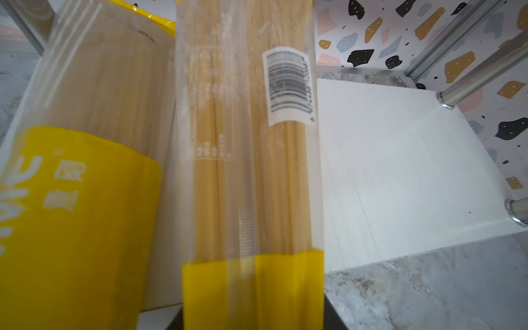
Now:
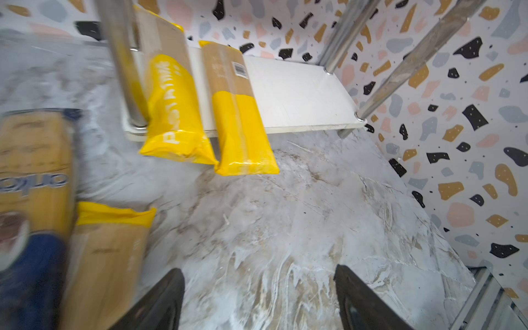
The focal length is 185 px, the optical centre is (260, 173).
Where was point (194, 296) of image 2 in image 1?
out of view
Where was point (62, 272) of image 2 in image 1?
out of view
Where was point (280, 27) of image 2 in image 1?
[360, 16]
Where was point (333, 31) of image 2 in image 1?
[453, 20]
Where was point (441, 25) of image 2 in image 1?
out of view
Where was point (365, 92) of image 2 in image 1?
[502, 135]
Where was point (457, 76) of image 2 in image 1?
out of view
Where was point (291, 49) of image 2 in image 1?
[371, 51]
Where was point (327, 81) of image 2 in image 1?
[445, 125]
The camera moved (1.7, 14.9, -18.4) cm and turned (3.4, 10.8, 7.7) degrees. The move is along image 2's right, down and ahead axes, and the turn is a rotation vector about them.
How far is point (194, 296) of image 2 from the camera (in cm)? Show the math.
Same point in image 1: out of view, so can't triangulate
Depth by eye: about 23.2 cm
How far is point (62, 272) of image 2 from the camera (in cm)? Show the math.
Same point in image 1: out of view, so can't triangulate
Depth by eye: about 18.7 cm
